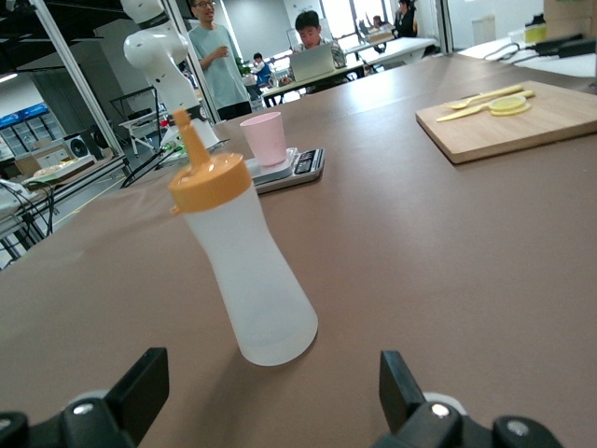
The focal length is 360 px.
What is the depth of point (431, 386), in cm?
22.5
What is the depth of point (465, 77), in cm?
105.3
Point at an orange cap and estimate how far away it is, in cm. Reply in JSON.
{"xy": [215, 179], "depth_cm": 22.2}
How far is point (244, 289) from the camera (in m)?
0.263
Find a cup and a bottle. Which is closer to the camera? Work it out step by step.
Cup: pixel (262, 130), depth ≈ 63.1 cm
Bottle: pixel (272, 316), depth ≈ 27.3 cm
Comparison: 27.3 < 63.1
Answer: bottle
